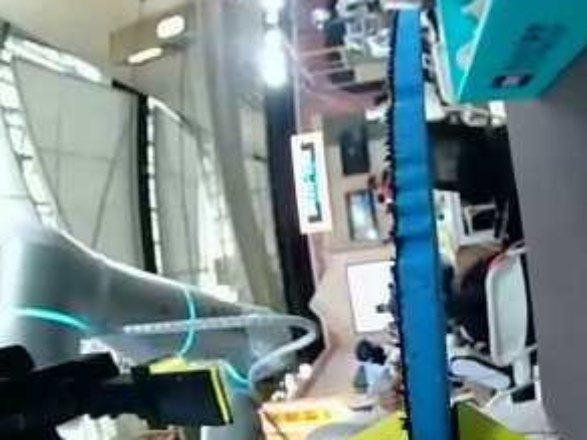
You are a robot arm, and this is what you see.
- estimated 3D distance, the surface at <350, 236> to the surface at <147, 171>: 3.53 meters
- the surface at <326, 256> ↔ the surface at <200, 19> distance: 4.42 meters
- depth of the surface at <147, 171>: 6.53 meters
